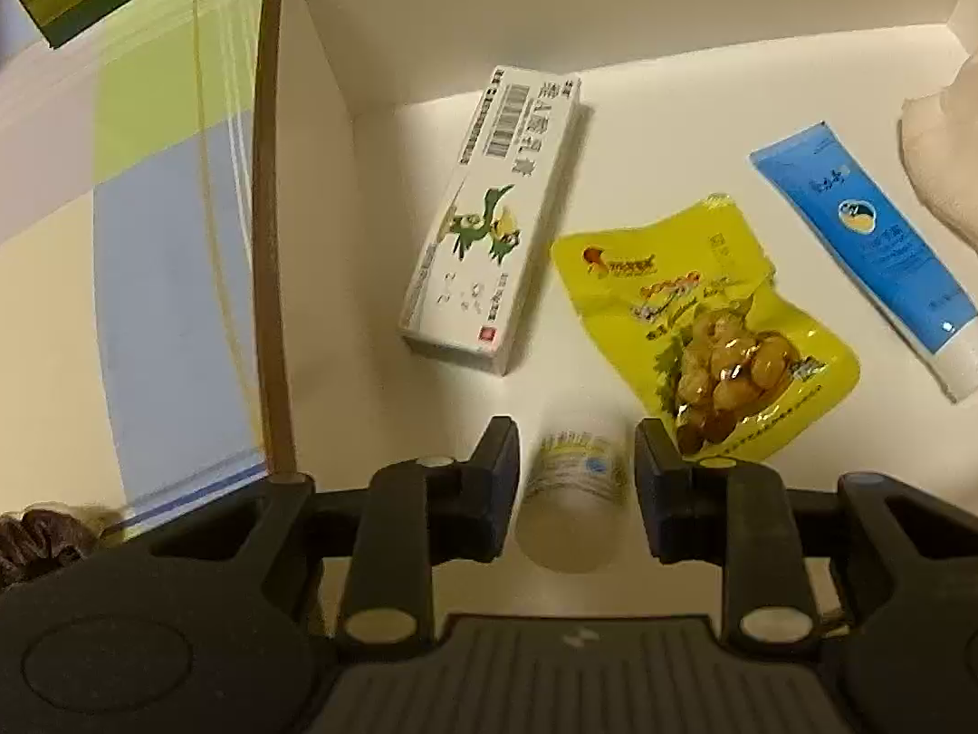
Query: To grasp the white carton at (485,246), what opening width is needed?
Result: Approx. 4.1 centimeters.
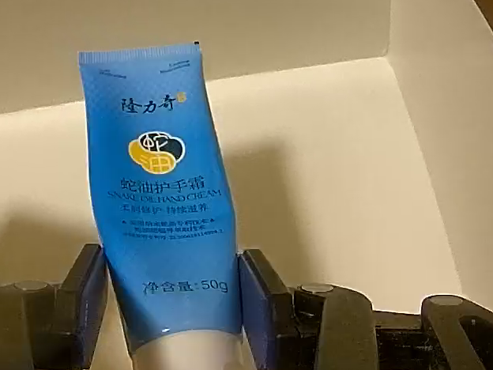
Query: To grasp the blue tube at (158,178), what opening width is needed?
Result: Approx. 3.5 centimeters.
